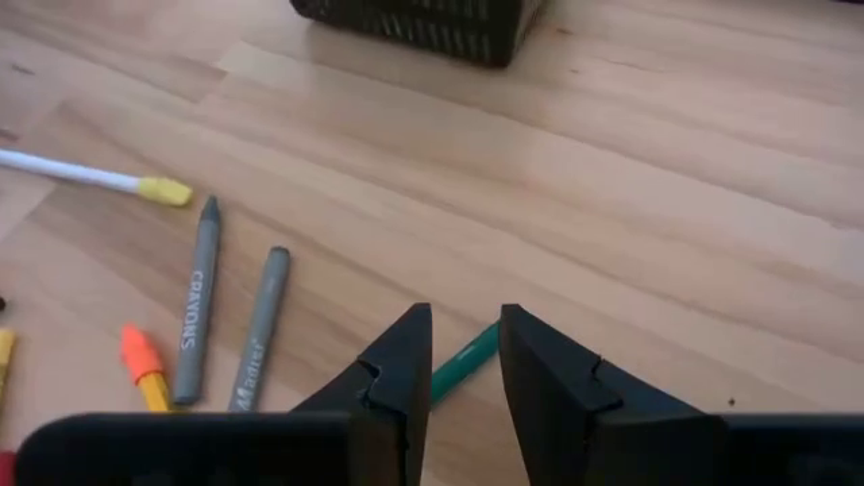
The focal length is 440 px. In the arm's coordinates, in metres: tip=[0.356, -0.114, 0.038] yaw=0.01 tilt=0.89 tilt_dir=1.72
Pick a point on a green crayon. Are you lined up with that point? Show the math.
Green crayon: pixel (463, 361)
Going straight down, the gripper lands at: (482, 364)
Error right in the picture ≈ -0.005 m
Error up in the picture ≈ 0.001 m
Picture right, in the arm's axes = (cos(yaw), sin(yaw)) = (cos(0.01), sin(0.01)) = (1.000, 0.010)
Picture up, in the arm's axes = (-sin(yaw), cos(yaw)) = (-0.010, 1.000)
Move = error right * picture right + error up * picture up = -0.005 * (1.000, 0.010) + 0.001 * (-0.010, 1.000) = (-0.005, 0.001) m
Goal = tip + move = (0.356, -0.114) + (-0.005, 0.001) = (0.351, -0.113) m
Length of the move = sqrt((-0.005)^2 + 0.001^2) = 0.005 m
Lined up (within 0.02 m)? 0.005 < 0.02, so yes
